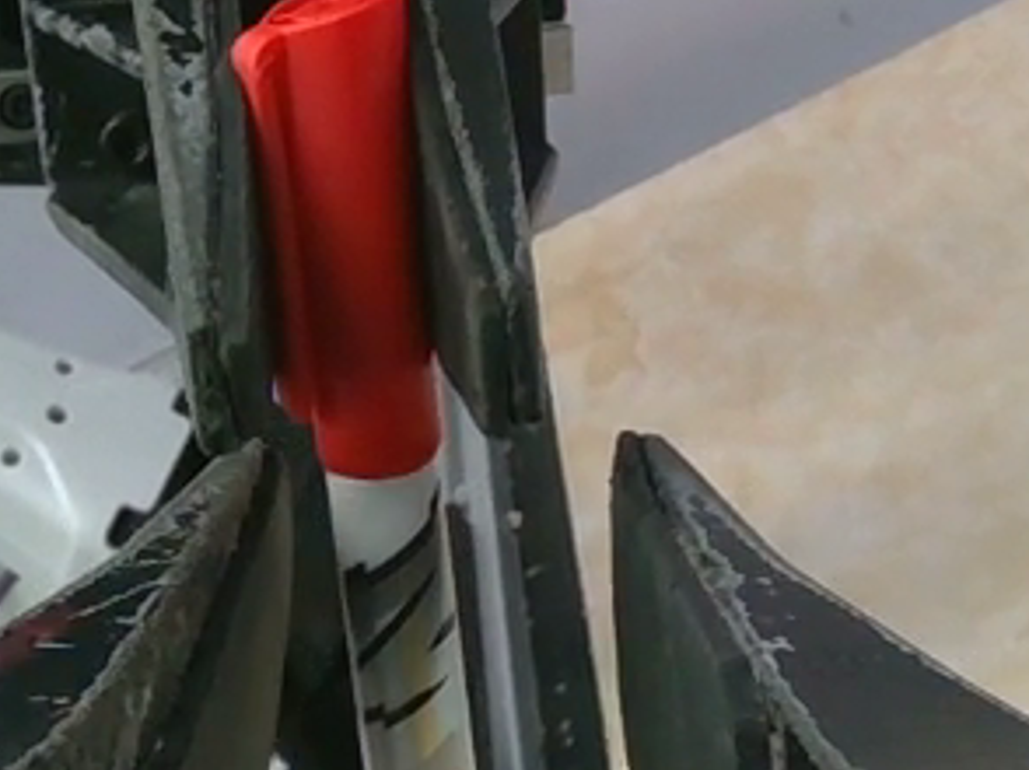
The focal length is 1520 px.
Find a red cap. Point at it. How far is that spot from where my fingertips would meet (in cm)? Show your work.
Where the fingertips would meet: at (454, 469), depth ≈ 14.9 cm
Red cap: at (323, 57), depth ≈ 12.1 cm
Forward = object depth - fingertip depth = 12.1 - 14.9 = -2.8 cm
Right of the fingertips ≈ -1.0 cm
Down from the fingertips ≈ -3.6 cm
Distance = √(forward² + right² + down²) = √((-2.8)² + (-1.0)² + (-3.6)²) = 4.7 cm
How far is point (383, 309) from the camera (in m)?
0.122
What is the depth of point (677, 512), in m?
0.114
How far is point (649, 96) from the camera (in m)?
0.745
